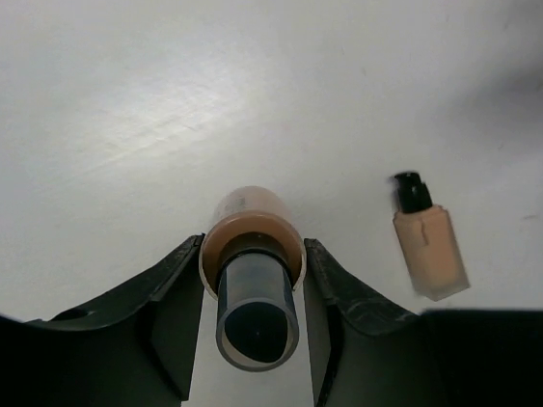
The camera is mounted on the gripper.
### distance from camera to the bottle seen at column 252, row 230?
roughly 12.5 centimetres

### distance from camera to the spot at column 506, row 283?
roughly 32.9 centimetres

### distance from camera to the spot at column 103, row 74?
roughly 27.0 centimetres

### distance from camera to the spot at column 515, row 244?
roughly 32.6 centimetres

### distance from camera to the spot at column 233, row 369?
roughly 30.1 centimetres

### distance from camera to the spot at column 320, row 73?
roughly 29.1 centimetres

